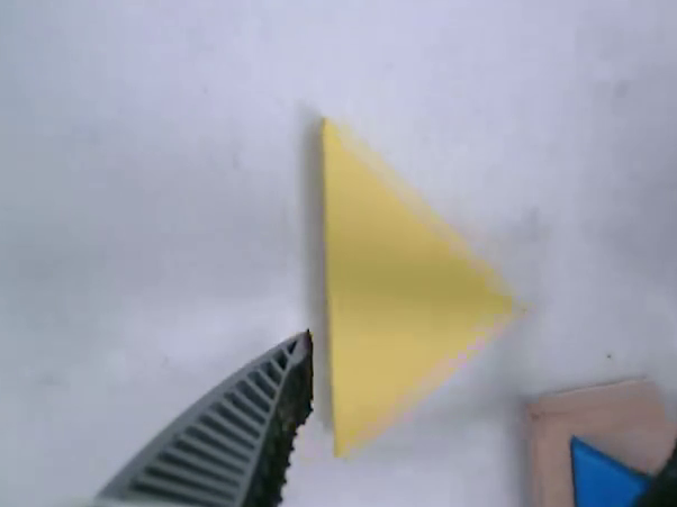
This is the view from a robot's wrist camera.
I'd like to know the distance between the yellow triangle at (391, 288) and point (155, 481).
About 7 cm
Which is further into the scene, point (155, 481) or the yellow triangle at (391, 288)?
The yellow triangle at (391, 288)
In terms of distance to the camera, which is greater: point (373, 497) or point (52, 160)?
Point (373, 497)
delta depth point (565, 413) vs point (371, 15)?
About 4 cm
